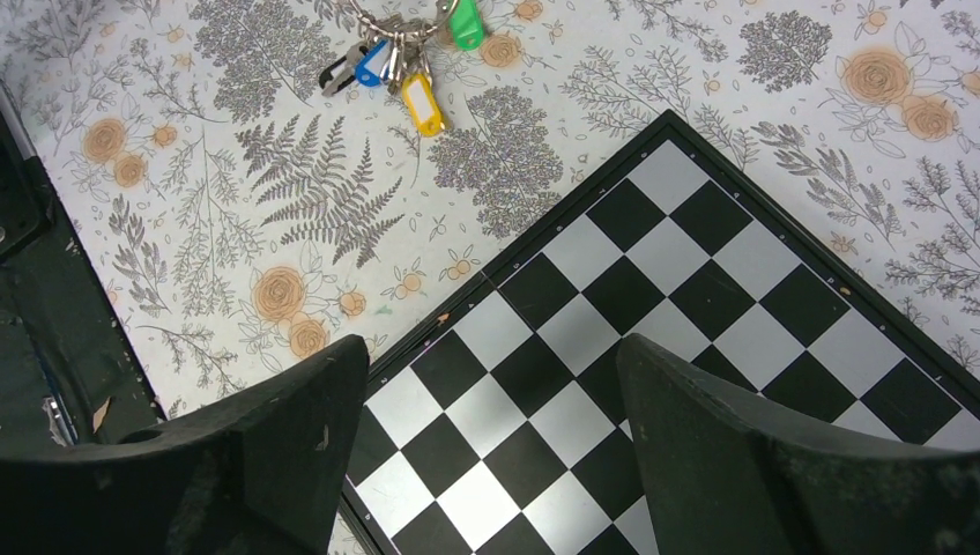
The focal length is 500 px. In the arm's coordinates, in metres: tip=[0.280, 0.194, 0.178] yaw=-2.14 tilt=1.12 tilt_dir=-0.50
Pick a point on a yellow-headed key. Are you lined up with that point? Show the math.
Yellow-headed key: pixel (416, 89)
Going straight down, the gripper lands at: (534, 374)
Error right in the picture ≈ -0.079 m
Error up in the picture ≈ 0.200 m
Picture right, in the arm's axes = (cos(yaw), sin(yaw)) = (cos(-2.14), sin(-2.14)) = (-0.539, -0.842)
Picture up, in the arm's axes = (-sin(yaw), cos(yaw)) = (0.842, -0.539)
Move = error right × picture right + error up × picture up = -0.079 × (-0.539, -0.842) + 0.200 × (0.842, -0.539) = (0.211, -0.041) m
New position = tip + move = (0.280, 0.194) + (0.211, -0.041) = (0.491, 0.153) m
Distance to move = √(0.211² + (-0.041)²) = 0.215 m
Lined up (within 0.02 m)? 0.215 ≥ 0.02, so no
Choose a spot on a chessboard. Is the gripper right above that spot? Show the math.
Chessboard: pixel (668, 257)
Going straight down, the gripper lands at: (534, 374)
Error right in the picture ≈ 0.081 m
Error up in the picture ≈ 0.067 m
Picture right, in the arm's axes = (cos(yaw), sin(yaw)) = (cos(-2.14), sin(-2.14)) = (-0.539, -0.842)
Picture up, in the arm's axes = (-sin(yaw), cos(yaw)) = (0.842, -0.539)
Move = error right × picture right + error up × picture up = 0.081 × (-0.539, -0.842) + 0.067 × (0.842, -0.539) = (0.013, -0.104) m
New position = tip + move = (0.280, 0.194) + (0.013, -0.104) = (0.293, 0.090) m
Distance to move = √(0.013² + (-0.104)²) = 0.105 m
Lined up (within 0.02 m)? 0.105 ≥ 0.02, so no
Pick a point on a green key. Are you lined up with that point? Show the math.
Green key: pixel (463, 22)
Going straight down, the gripper lands at: (534, 374)
Error right in the picture ≈ -0.047 m
Error up in the picture ≈ 0.261 m
Picture right, in the arm's axes = (cos(yaw), sin(yaw)) = (cos(-2.14), sin(-2.14)) = (-0.539, -0.842)
Picture up, in the arm's axes = (-sin(yaw), cos(yaw)) = (0.842, -0.539)
Move = error right × picture right + error up × picture up = -0.047 × (-0.539, -0.842) + 0.261 × (0.842, -0.539) = (0.245, -0.101) m
New position = tip + move = (0.280, 0.194) + (0.245, -0.101) = (0.525, 0.093) m
Distance to move = √(0.245² + (-0.101)²) = 0.265 m
Lined up (within 0.02 m)? 0.265 ≥ 0.02, so no
